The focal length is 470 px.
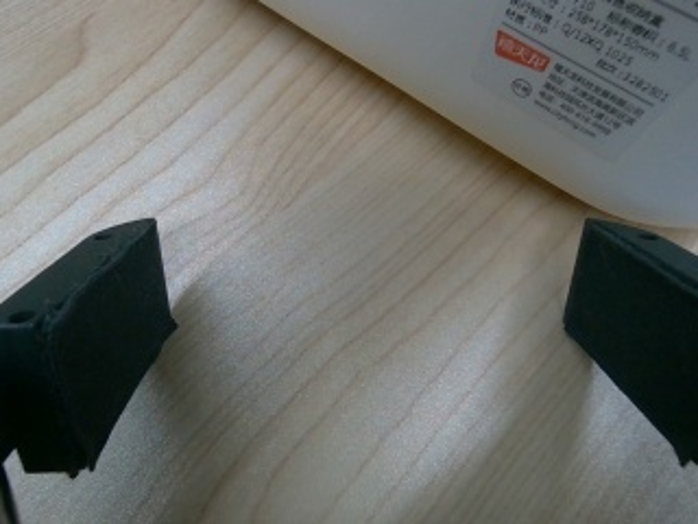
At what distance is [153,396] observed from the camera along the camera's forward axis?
9.1cm

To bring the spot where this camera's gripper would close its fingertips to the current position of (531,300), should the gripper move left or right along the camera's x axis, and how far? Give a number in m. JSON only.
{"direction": "right", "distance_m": 0.032}

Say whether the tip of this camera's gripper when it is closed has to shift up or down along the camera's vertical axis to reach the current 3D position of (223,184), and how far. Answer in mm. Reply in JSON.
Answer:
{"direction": "up", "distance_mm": 25}

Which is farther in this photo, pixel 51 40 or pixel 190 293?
pixel 51 40

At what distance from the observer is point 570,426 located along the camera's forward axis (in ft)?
0.304

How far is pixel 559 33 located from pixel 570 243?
2.00 inches

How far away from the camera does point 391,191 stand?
111mm

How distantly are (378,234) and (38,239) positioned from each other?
0.076 meters

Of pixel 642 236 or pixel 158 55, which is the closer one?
pixel 642 236

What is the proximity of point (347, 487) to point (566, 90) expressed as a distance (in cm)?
7.9

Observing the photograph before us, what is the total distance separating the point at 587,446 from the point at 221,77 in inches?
4.69

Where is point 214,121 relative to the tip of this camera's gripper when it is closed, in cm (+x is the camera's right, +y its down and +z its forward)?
(-4.1, -4.2, 0.4)

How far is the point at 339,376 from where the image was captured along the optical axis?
94mm

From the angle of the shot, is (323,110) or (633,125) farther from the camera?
(323,110)

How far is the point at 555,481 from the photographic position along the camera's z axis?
0.089 meters

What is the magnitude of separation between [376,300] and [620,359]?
46 millimetres

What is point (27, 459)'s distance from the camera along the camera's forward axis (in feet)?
0.201

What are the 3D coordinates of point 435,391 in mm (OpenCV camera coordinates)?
(17, 26, 94)

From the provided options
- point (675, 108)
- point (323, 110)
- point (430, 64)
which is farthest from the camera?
point (323, 110)

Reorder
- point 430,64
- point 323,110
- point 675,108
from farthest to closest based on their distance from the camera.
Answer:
point 323,110, point 430,64, point 675,108

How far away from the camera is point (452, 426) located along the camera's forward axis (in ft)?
0.301

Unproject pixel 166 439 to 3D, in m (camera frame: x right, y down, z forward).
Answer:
(-0.035, 0.034, 0.088)

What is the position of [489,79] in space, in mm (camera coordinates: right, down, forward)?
(26, -33, 87)

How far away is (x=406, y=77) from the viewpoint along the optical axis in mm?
103

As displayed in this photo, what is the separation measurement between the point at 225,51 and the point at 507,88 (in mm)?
78

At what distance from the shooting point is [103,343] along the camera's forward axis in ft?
0.222

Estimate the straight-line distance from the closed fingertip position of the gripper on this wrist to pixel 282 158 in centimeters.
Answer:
3.9
